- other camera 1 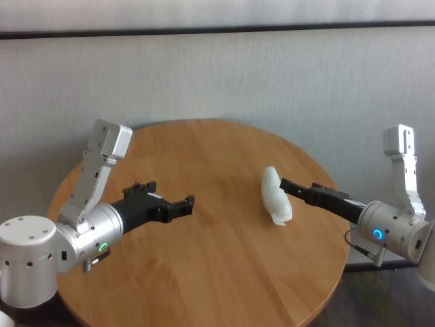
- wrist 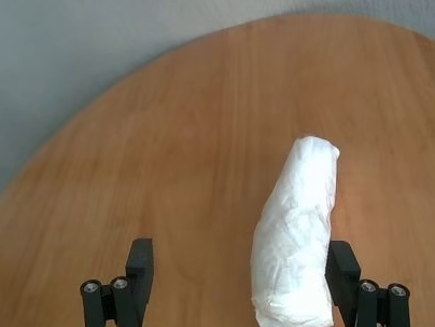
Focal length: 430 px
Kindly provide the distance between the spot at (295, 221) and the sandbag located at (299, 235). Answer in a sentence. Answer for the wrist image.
A string stretched from the spot at (295, 221) to the sandbag located at (299, 235) would measure 9 mm.
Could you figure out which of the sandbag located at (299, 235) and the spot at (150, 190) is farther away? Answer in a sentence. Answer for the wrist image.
Ranking the sandbag located at (299, 235) and the spot at (150, 190) by depth, the farther comes out as the spot at (150, 190).
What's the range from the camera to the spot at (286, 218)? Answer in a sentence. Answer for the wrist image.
The depth of the spot at (286, 218) is 261 mm.
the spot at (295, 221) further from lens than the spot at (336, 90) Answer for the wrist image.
Nope.
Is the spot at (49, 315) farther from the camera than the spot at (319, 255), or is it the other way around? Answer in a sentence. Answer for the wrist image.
Looking at the spot at (49, 315) and the spot at (319, 255), the one further back is the spot at (49, 315).
